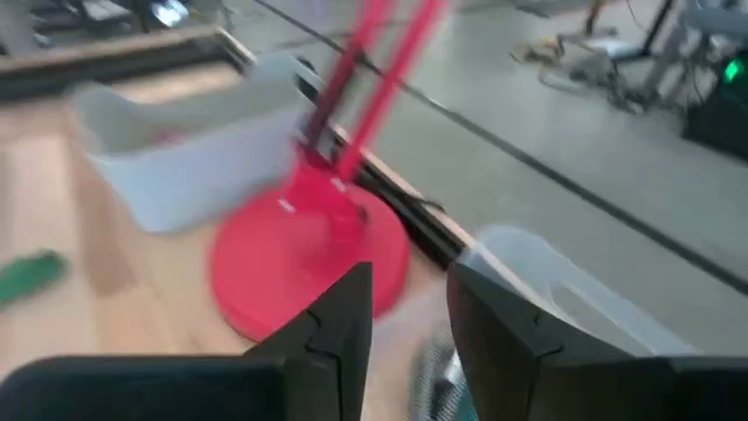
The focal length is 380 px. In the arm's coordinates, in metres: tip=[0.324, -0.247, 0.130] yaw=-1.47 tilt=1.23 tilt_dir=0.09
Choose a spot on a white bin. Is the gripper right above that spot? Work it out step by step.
White bin: at (590, 305)
Going straight down, the gripper lands: below the image
Error right in the image ~ 0.106 m
Error up in the image ~ 0.051 m
Image right, in the arm's axes = (cos(yaw), sin(yaw)) = (cos(-1.47), sin(-1.47)) = (0.101, -0.995)
Image up, in the arm's axes = (-sin(yaw), cos(yaw)) = (0.995, 0.101)
Move = error right * image right + error up * image up = 0.106 * (0.101, -0.995) + 0.051 * (0.995, 0.101) = (0.061, -0.100) m
Goal = tip + move = (0.324, -0.247) + (0.061, -0.100) = (0.385, -0.347) m
Distance to move = sqrt(0.061**2 + (-0.100)**2) = 0.117 m
Lined up (within 0.02 m)? 0.117 >= 0.02, so no
